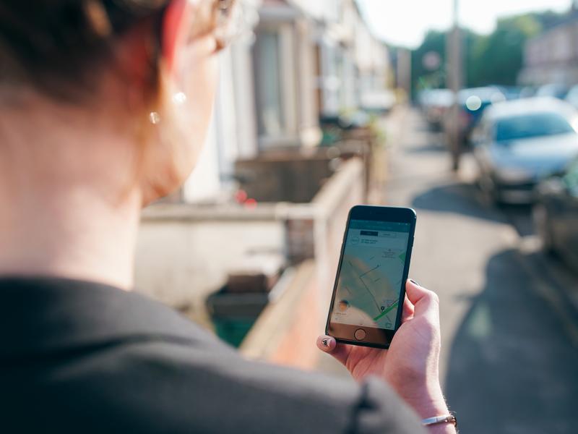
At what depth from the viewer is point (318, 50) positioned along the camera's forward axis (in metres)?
17.7

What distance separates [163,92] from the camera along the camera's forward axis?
0.87 m

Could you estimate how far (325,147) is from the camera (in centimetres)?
1405

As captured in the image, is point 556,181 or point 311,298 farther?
point 556,181

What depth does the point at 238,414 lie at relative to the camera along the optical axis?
69 cm

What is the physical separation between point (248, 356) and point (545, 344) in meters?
3.28

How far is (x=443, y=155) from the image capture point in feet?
70.7

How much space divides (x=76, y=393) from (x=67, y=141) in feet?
0.94

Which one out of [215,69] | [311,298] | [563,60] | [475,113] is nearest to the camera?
[215,69]

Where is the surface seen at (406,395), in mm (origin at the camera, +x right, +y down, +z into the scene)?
(176, 268, 1037)

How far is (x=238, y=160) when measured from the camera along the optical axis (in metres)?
10.4

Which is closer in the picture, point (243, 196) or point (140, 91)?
point (140, 91)

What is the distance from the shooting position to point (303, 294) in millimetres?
5137

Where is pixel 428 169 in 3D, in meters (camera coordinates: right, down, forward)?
(3.65, -1.23, 18.00)

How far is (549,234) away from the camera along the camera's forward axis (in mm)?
8922

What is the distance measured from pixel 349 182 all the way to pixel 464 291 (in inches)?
74.4

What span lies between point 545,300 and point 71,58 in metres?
7.28

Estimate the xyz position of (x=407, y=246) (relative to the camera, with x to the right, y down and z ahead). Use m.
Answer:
(0.23, 0.06, 1.35)

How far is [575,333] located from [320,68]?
12.4m

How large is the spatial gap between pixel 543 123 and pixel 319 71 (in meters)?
6.56

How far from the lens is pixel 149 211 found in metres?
6.38

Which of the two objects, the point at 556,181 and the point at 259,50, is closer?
the point at 556,181

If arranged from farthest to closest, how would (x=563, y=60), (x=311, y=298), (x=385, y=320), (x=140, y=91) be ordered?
(x=563, y=60) > (x=311, y=298) > (x=385, y=320) > (x=140, y=91)
